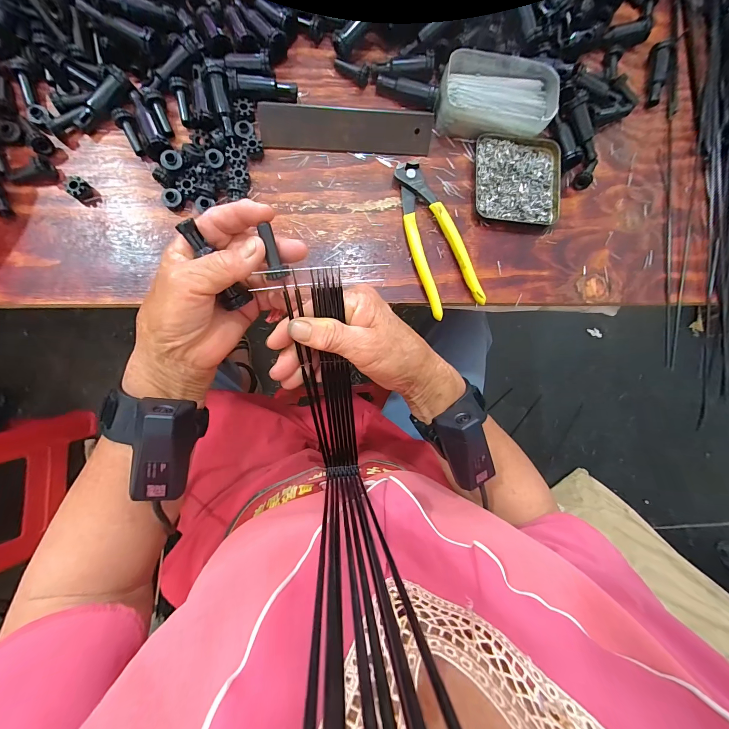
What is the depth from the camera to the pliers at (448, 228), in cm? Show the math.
Edges: (393, 173), (443, 309)
True size across the line of sight ≈ 15.2 cm
Size in pixels = √((443 − 393)² + (309 − 173)²) = 145 px
Focal length ≈ 310 px
Depth = focal length × true size ÷ size in pixels = 310 × 15.2 ÷ 145 = 32.5 cm
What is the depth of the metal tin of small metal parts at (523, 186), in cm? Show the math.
Edges: (516, 138), (516, 223)
True size across the line of sight ≈ 9.5 cm
Size in pixels = 223 − 138 = 85 px
Depth = focal length × true size ÷ size in pixels = 310 × 9.5 ÷ 85 = 34.6 cm
